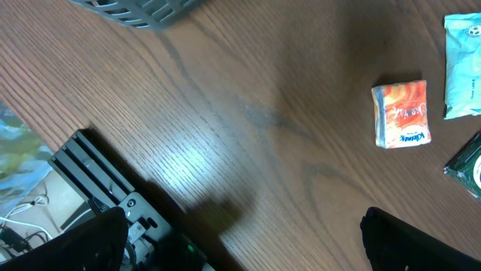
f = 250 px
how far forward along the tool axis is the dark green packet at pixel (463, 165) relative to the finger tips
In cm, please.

17.2 cm

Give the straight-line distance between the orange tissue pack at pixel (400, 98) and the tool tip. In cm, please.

25.9 cm

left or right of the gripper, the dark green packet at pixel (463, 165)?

right

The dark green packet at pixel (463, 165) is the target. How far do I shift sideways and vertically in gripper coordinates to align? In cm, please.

26.3 cm right, 8.6 cm down

